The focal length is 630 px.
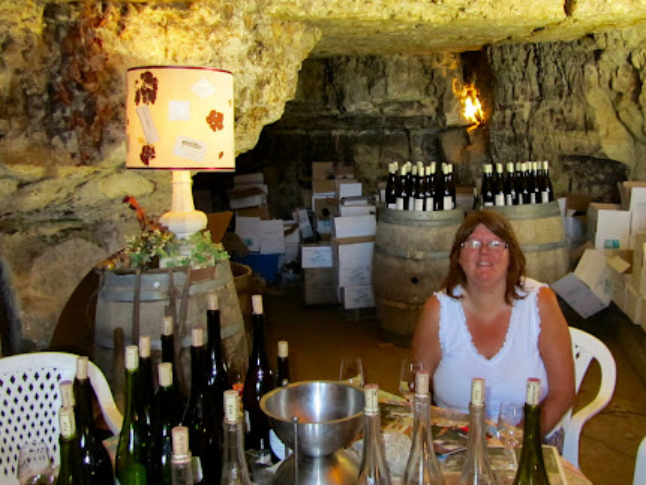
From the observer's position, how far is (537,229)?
4.34 m

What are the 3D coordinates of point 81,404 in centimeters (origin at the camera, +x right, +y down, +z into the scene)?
(-55, 37, 152)

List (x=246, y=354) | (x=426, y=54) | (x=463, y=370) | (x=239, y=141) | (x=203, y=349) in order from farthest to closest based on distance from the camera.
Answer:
(x=426, y=54) → (x=239, y=141) → (x=246, y=354) → (x=463, y=370) → (x=203, y=349)

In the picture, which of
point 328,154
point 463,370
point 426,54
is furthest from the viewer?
point 328,154

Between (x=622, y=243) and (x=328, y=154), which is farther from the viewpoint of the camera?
(x=328, y=154)

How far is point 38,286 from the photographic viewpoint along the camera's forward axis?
3602mm

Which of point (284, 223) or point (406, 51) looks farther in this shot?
point (284, 223)

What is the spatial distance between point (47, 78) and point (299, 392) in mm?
2348

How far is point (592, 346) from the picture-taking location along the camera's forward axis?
7.37 feet

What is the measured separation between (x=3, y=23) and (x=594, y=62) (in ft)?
13.1

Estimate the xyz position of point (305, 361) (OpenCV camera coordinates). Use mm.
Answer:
(-117, 838, 4515)

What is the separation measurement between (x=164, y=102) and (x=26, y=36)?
32.6 inches

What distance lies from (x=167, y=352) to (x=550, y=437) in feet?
4.12

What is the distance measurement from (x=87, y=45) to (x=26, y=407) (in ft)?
5.75

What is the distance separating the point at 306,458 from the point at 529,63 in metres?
4.62

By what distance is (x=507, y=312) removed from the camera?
2.13 meters

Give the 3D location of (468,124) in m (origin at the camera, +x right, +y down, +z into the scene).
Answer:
(1.55, -1.25, 6.51)

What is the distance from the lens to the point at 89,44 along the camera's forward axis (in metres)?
3.12

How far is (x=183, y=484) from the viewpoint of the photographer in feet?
3.89

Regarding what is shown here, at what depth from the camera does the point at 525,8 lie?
3.52m

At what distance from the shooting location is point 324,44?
4.64 meters

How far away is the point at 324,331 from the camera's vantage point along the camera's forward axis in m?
5.12

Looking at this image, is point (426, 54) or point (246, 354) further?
point (426, 54)
